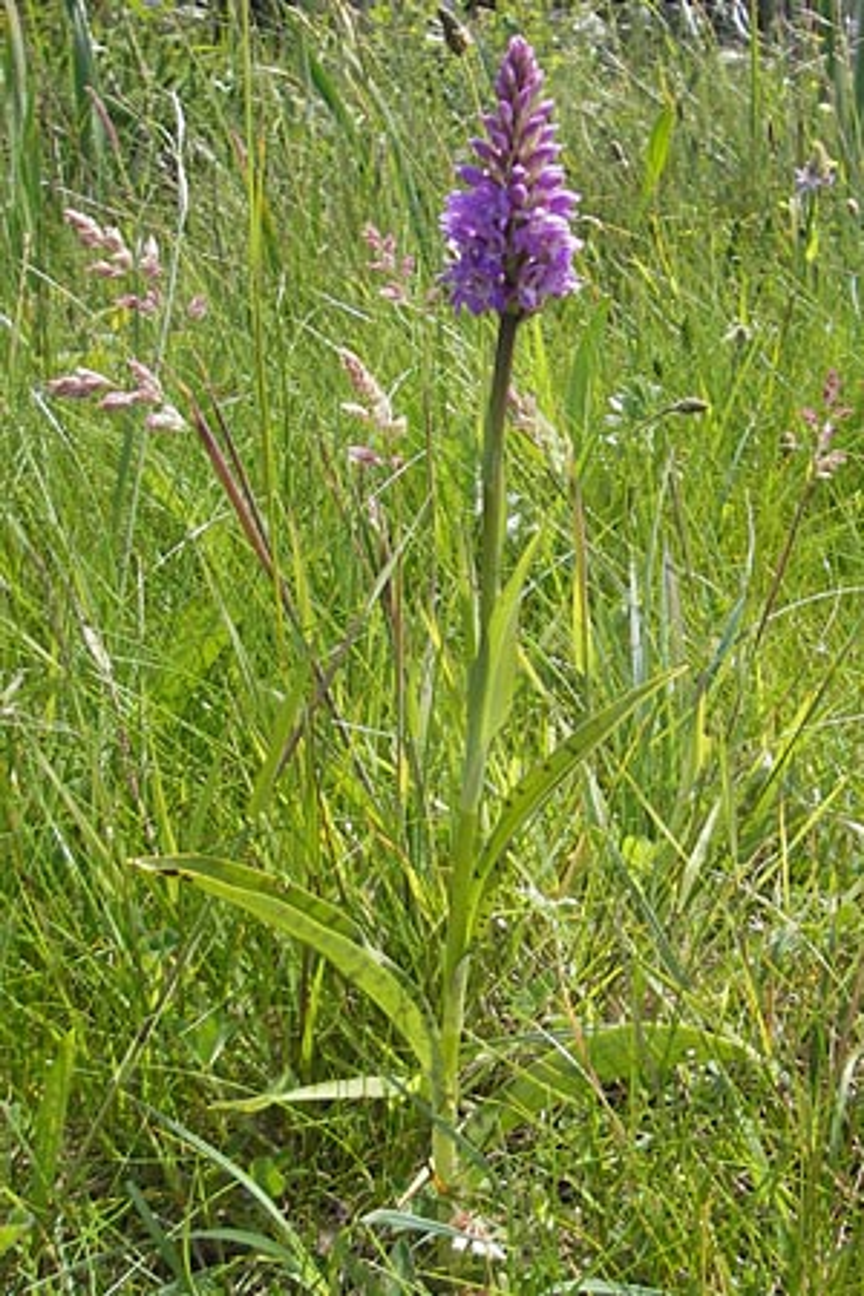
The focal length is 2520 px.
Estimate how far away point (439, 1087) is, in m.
0.821
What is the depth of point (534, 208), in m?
0.766
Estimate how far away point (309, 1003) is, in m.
0.869
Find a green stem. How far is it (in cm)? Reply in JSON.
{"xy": [476, 773], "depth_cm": 80.6}
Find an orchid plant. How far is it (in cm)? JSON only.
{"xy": [433, 1023], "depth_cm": 81.0}
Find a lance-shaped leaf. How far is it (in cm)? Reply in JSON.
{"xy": [318, 937], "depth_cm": 77.8}
